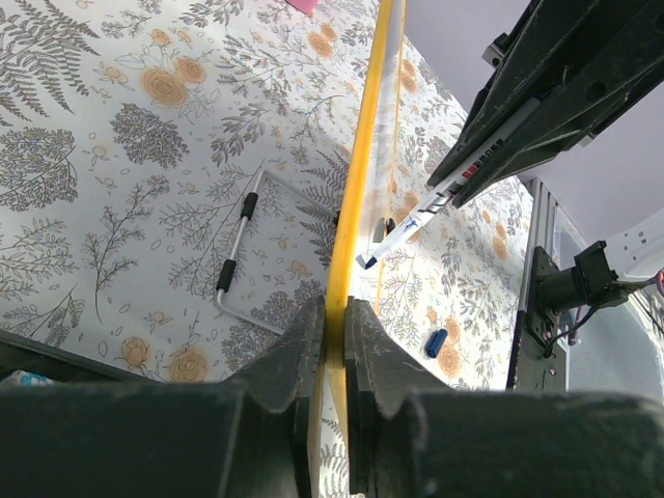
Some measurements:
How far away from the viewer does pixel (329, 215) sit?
19.0 in
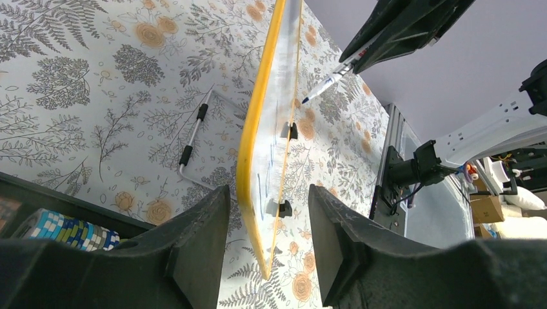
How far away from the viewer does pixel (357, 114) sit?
28.7 in
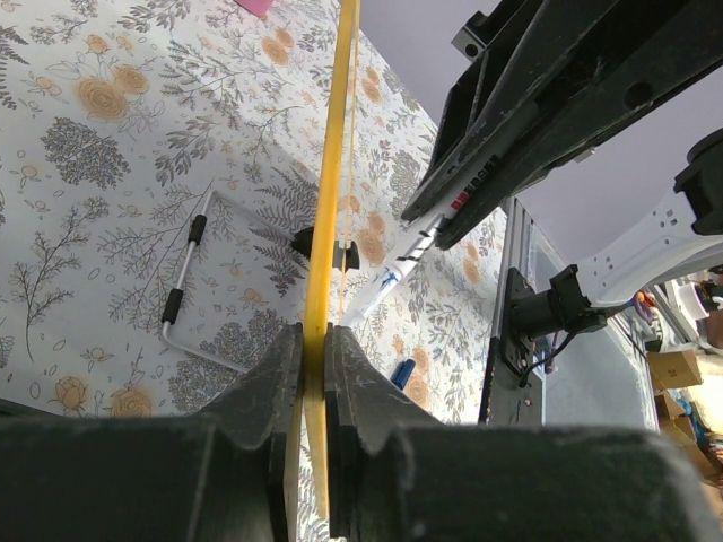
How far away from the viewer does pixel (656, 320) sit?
57.8 in
